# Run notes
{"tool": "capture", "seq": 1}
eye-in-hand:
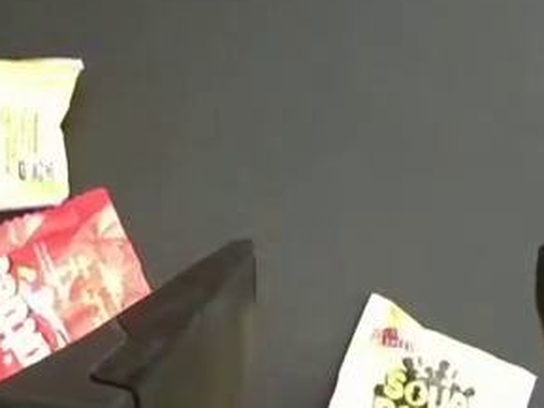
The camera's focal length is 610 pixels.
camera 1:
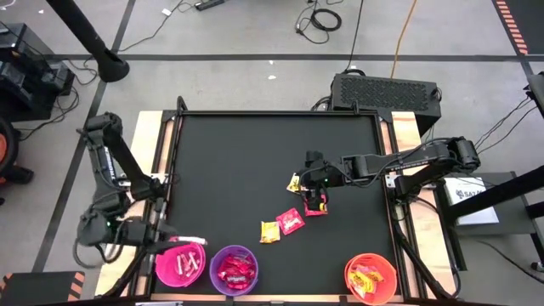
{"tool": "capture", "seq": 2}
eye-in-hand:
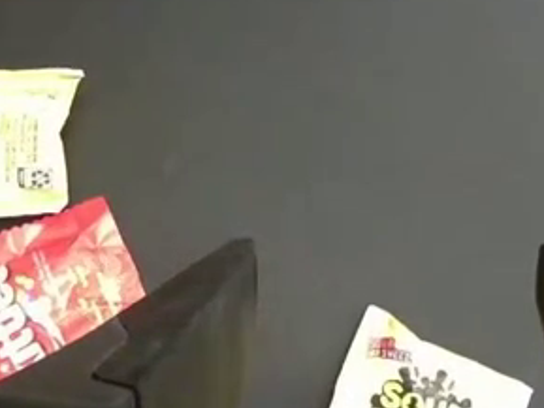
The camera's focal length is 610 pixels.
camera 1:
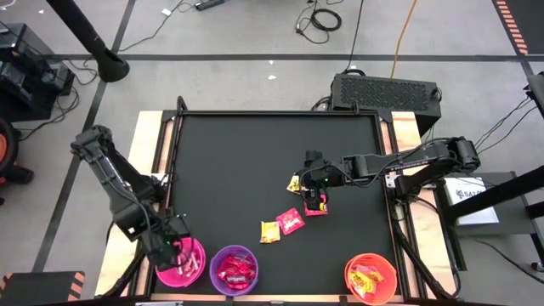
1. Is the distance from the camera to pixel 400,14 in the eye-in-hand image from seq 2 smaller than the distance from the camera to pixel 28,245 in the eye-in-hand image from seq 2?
No.
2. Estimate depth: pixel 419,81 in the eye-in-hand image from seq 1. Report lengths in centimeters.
29 centimeters.
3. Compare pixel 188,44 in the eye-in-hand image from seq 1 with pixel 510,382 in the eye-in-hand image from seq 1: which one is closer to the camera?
Pixel 510,382 in the eye-in-hand image from seq 1.
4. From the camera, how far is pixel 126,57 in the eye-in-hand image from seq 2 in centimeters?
29 centimeters.
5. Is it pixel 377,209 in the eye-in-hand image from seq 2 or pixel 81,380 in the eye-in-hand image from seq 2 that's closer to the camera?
Pixel 81,380 in the eye-in-hand image from seq 2.
